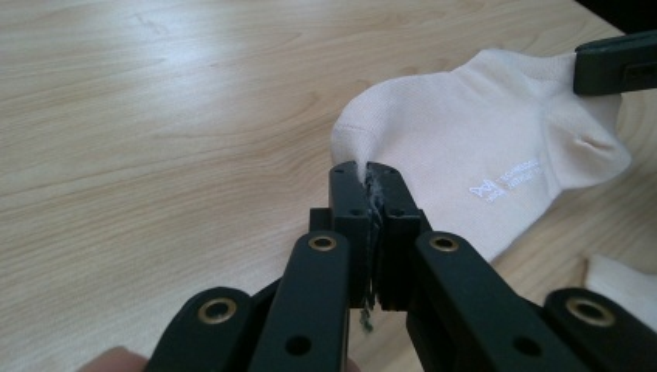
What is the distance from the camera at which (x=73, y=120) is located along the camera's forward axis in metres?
0.165

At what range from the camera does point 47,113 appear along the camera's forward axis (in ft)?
0.536

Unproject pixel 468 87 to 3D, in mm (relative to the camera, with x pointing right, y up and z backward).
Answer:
(73, 52, -175)

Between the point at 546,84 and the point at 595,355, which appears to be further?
the point at 546,84

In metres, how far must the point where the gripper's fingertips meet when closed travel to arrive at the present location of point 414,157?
0.033

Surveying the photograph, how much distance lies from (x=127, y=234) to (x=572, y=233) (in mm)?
238

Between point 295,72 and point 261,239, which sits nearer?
point 261,239

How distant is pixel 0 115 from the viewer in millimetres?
157

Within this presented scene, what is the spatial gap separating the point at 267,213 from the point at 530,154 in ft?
0.417

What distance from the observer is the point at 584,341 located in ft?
0.166

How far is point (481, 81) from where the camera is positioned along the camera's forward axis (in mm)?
180

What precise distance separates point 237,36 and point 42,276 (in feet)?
0.588

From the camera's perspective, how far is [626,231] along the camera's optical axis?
0.695ft

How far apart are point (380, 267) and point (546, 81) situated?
0.535ft

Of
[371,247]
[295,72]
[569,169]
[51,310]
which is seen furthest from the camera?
[295,72]

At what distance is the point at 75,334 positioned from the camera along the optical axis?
0.117 m

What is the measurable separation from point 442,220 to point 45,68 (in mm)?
214

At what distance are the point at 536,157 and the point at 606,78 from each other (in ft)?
0.213

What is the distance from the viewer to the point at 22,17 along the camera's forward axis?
0.639 ft

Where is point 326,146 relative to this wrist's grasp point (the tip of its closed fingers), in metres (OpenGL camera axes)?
(-0.011, 0.030, -0.080)

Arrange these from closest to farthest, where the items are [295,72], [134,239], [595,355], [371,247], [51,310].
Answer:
1. [595,355]
2. [371,247]
3. [51,310]
4. [134,239]
5. [295,72]

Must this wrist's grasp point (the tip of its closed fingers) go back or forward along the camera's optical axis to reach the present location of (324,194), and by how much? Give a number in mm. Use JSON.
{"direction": "forward", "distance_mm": 62}

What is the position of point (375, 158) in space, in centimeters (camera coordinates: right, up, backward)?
(1.5, 0.9, -10.8)

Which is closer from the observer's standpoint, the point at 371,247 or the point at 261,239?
the point at 371,247

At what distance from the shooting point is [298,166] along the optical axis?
181 mm

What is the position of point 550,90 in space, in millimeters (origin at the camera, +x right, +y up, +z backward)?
(120, 52, -180)

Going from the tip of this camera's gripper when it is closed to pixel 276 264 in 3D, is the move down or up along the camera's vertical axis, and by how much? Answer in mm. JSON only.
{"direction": "down", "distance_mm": 27}
